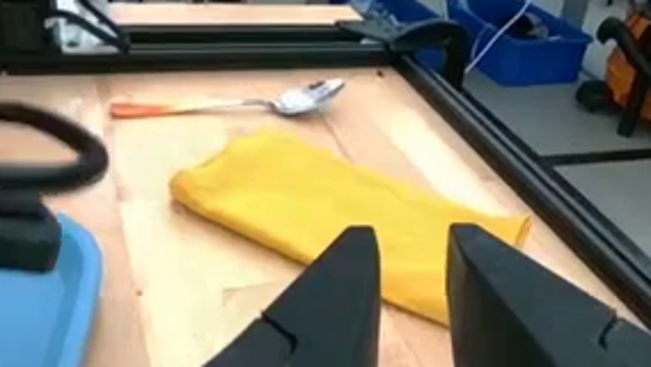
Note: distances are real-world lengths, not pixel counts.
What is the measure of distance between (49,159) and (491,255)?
19.39 inches

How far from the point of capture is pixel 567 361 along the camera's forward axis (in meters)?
0.066

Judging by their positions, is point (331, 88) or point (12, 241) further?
point (331, 88)

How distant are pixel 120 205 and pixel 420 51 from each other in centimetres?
38.0

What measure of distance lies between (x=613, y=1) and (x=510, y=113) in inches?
50.83

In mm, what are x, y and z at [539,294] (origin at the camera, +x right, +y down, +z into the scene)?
(23, 12, 81)

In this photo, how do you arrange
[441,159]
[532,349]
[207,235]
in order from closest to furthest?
[532,349] → [207,235] → [441,159]

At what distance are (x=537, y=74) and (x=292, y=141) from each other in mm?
2444

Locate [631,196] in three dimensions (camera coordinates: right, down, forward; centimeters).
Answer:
(94.8, 3.7, 227.0)

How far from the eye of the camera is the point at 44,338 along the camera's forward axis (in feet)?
1.286

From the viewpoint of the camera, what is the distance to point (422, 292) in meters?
0.456

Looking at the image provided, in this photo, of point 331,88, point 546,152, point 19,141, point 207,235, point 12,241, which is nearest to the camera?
point 12,241

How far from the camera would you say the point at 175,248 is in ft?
1.533

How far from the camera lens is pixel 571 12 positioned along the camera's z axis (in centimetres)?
309.3

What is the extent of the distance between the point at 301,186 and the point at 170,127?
0.131 metres

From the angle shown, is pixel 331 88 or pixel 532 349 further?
pixel 331 88

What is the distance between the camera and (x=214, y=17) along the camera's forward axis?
0.798 meters

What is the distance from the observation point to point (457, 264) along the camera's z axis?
0.315 feet

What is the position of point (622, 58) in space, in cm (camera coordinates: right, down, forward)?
(106.4, -44.8, 259.0)

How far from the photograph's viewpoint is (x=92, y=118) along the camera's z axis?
589 mm

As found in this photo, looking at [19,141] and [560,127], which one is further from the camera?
[560,127]

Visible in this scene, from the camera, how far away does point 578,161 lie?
2416 mm

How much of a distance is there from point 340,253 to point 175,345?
325 millimetres
